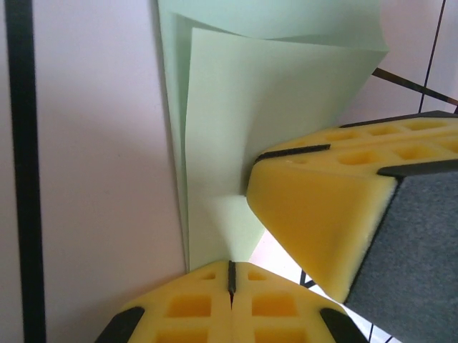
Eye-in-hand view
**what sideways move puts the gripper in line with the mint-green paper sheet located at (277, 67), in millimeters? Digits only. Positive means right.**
+14

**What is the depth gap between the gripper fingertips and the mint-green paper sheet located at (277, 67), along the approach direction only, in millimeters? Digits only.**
26

